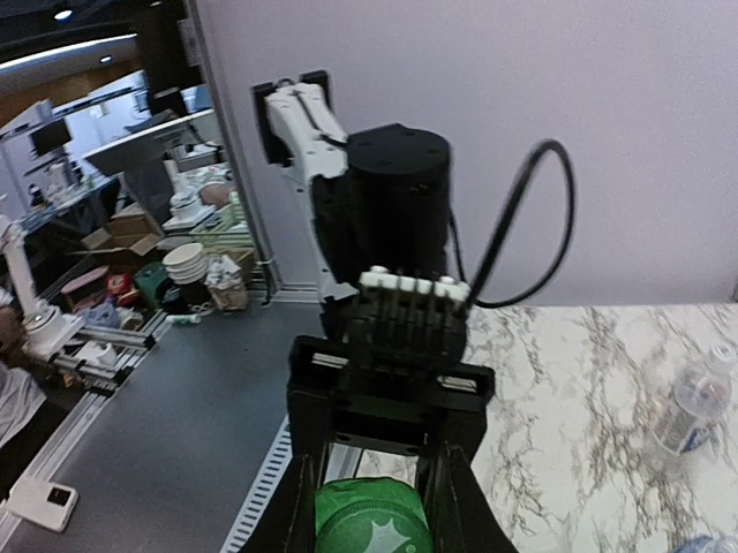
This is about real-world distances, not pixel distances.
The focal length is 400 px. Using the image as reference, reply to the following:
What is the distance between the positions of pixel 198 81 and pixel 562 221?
79.6cm

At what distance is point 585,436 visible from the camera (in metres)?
0.430

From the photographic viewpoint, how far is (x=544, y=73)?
20.09 inches

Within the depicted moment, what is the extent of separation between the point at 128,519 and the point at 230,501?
16.2 cm

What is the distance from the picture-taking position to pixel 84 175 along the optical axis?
8.998 feet

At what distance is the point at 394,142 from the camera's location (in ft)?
0.684

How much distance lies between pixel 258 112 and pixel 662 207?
672mm

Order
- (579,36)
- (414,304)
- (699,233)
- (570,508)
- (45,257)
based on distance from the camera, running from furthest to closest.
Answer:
(45,257) > (699,233) > (579,36) > (570,508) > (414,304)

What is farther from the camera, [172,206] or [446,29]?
[172,206]

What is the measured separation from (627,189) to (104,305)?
8.207ft

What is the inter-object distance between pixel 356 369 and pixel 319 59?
571mm

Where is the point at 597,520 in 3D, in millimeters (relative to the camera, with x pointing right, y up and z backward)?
(268, -277, -331)

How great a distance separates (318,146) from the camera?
1.115 feet

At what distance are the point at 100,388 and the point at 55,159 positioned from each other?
288.0 centimetres

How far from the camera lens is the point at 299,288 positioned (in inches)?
33.21

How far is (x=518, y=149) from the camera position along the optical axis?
587mm

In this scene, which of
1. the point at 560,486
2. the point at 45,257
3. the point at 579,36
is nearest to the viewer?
the point at 560,486

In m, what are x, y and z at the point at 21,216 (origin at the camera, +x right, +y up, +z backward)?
(-2.777, 0.471, -2.432)

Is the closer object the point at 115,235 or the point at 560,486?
the point at 560,486

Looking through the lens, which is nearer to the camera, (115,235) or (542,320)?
(542,320)

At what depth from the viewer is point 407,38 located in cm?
53.8

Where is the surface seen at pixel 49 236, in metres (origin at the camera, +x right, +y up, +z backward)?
(-2.515, 0.296, -2.546)

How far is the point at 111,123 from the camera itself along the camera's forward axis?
3.105 meters
